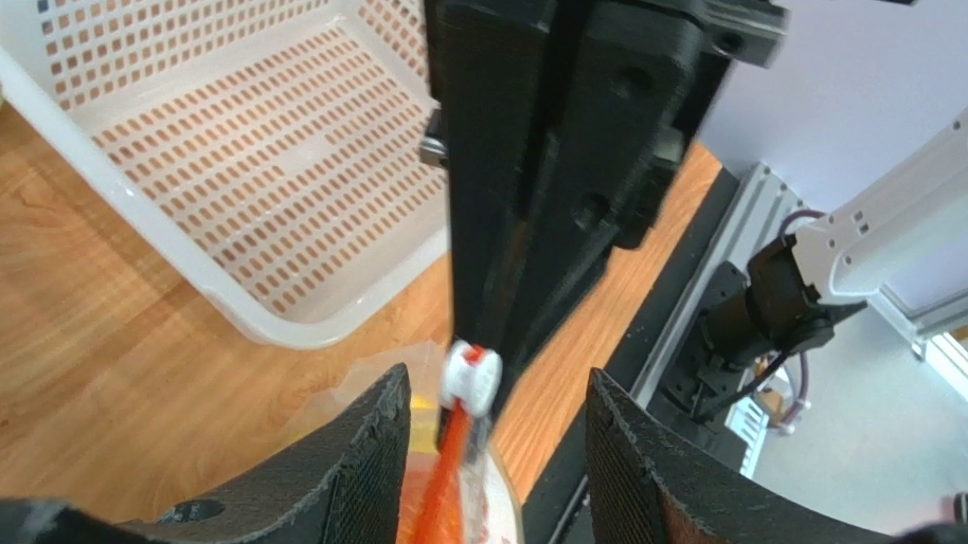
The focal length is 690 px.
Operator: If the hand keeps moving straight where it points, how far until the fingertips are level with the white slider? A rough figure will do.
Robot: 17 millimetres.
Operator: Which way, and how far, should the hand shift sideways to be centered on the white slider? A rough figure will do.
Robot: Left: 6 millimetres.
